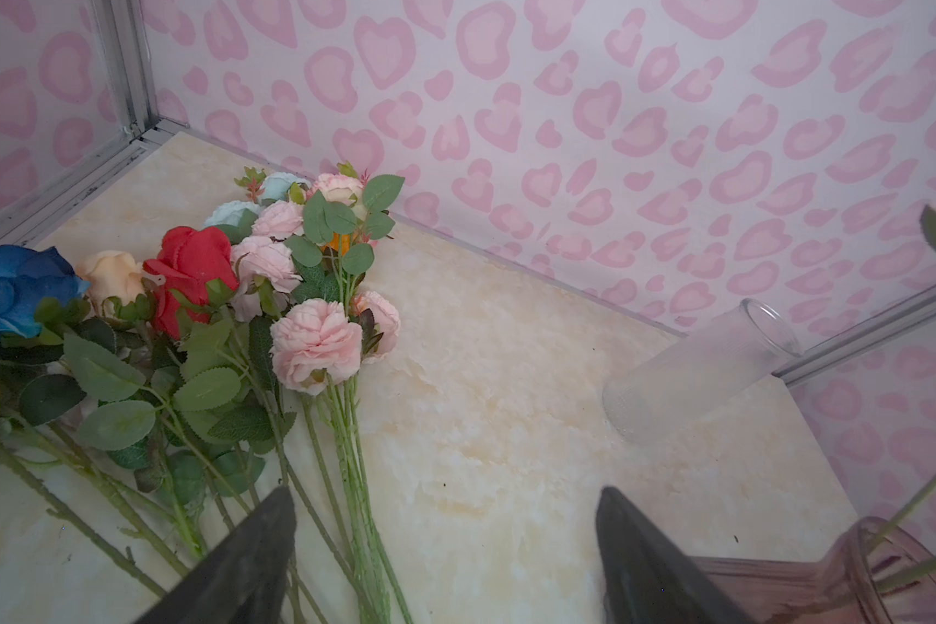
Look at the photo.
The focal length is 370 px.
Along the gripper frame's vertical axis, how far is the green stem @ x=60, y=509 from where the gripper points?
Down: 12.8 cm.

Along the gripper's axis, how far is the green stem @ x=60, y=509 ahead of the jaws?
9.3 cm.

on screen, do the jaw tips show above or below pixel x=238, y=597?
Above.

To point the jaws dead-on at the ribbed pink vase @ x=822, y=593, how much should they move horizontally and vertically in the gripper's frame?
Right: 22.7 cm and down: 15.5 cm.

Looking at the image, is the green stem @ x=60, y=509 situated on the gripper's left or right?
Left.

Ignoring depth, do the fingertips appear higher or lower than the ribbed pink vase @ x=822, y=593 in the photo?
Higher.

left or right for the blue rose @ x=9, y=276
Left.

